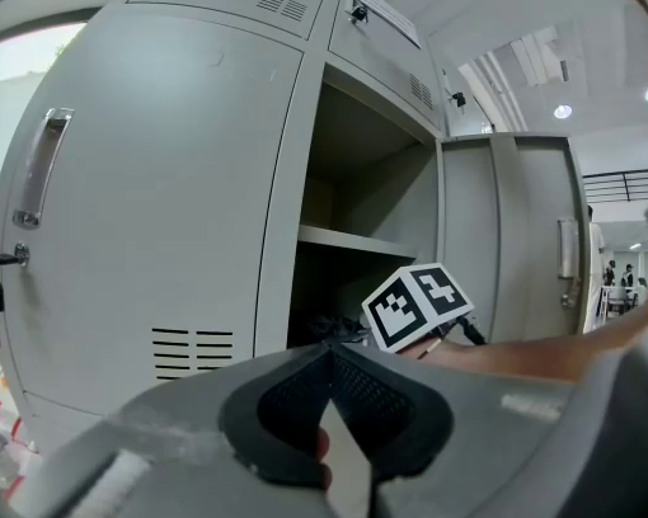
The estimated depth of the spot at (x=198, y=359) from the camera is 0.135m.
In this photo, of the spot at (x=380, y=267) and the spot at (x=352, y=219), the one closer to the camera is the spot at (x=380, y=267).
Seen from the camera, of the spot at (x=267, y=281) and the spot at (x=372, y=146) the further one is the spot at (x=372, y=146).
The camera's distance to the spot at (x=301, y=114) comes out to 0.165m.
From the lens, the spot at (x=197, y=368) is about 0.134m away.
The 3D distance between the spot at (x=197, y=368) and the spot at (x=372, y=146) comes to 0.464m.
Measured in 3D, the distance from the spot at (x=267, y=281) to the spot at (x=352, y=219) is 0.416m.
